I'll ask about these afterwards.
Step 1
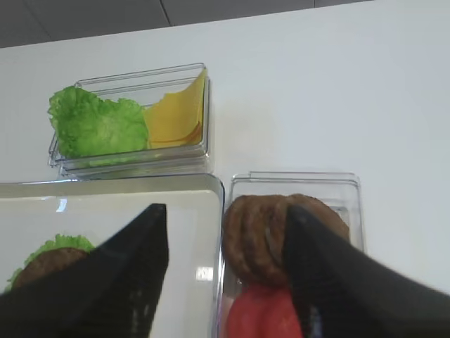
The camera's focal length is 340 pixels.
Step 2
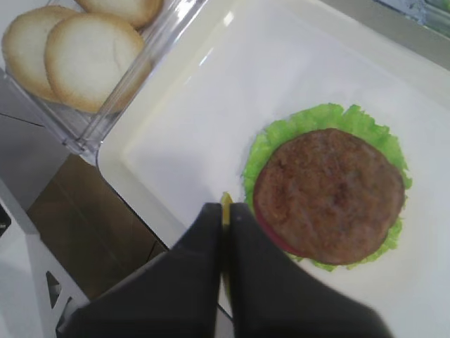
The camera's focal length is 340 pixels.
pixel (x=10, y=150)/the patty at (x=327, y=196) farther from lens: Pixel (x=10, y=150)
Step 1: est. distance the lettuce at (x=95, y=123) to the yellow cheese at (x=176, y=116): 12 cm
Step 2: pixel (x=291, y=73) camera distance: 30 cm
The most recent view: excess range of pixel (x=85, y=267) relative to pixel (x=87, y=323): 120 cm
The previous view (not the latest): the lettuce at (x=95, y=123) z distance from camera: 48 cm
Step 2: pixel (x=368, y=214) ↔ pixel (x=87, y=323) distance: 20 cm
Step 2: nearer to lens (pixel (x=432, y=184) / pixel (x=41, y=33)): Pixel (x=432, y=184)
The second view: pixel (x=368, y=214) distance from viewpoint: 22 cm
